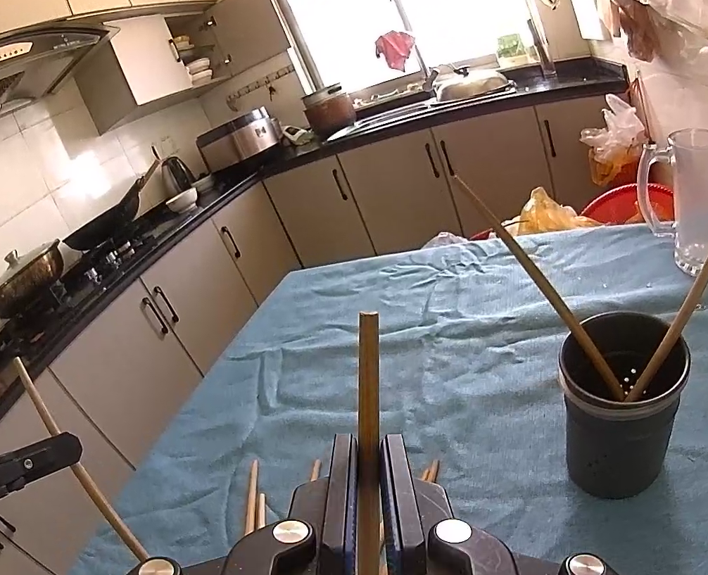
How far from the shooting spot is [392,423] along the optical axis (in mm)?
363

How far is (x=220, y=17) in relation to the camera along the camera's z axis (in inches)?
73.14

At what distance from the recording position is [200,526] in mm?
325

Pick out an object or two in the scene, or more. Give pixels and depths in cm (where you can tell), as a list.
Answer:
- glass mug (700, 199)
- dark holder cup (623, 411): 18.3 cm

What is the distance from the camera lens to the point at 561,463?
0.27 metres

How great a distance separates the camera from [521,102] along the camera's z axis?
1249mm

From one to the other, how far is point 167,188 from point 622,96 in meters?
1.89

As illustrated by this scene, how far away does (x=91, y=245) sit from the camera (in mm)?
1301

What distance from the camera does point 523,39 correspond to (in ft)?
5.13

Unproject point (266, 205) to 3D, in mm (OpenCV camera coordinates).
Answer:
(-358, -339, 1734)

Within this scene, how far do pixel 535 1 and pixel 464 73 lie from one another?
50.9cm

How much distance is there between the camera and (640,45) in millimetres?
722

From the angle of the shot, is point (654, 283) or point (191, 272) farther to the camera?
point (191, 272)

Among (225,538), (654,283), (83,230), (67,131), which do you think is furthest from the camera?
(67,131)

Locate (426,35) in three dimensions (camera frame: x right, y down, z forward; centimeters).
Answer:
(32.9, -118.6, 175.3)

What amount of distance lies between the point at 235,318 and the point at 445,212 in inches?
33.45

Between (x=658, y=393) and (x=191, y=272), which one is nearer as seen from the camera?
(x=658, y=393)

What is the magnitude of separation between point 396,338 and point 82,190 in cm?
162.6
